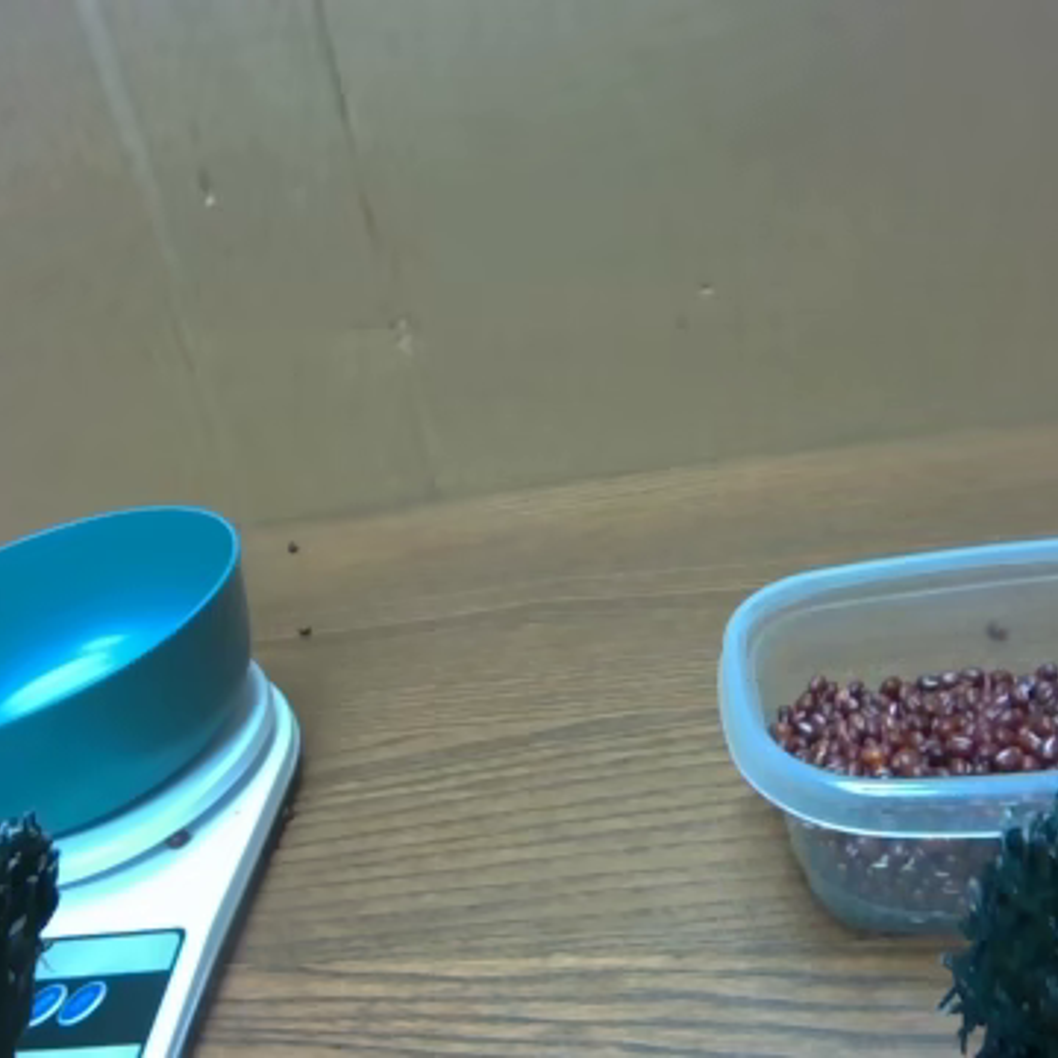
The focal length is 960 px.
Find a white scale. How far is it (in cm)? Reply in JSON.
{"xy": [160, 868], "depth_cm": 34.1}
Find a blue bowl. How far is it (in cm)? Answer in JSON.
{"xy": [10, 730], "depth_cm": 30.1}
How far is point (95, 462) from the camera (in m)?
0.666
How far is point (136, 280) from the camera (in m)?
0.608
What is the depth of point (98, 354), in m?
0.632
